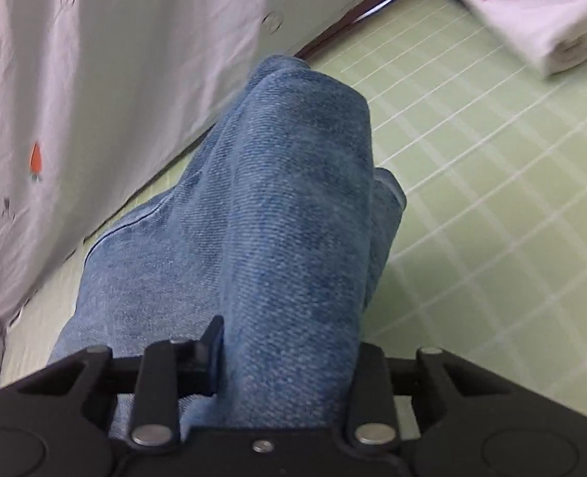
Input: What's the distance to point (229,387) from the camera position, in cm?
Output: 9
Input: Tell me how far into the scene point (258,55) sits, measured from the camera. (in cm)
Output: 48
Input: Depth estimate for point (294,301), please. (in cm)
Output: 9
Input: Which is at less depth: point (156,152) or point (407,260)?
Output: point (407,260)
Input: camera to point (411,189) distance pls
(in cm)
Output: 33
Input: How far is point (407,260) from point (156,152), in cm?
Output: 44
Input: I'd like the distance from the camera to point (55,0). (in cm)
Output: 36
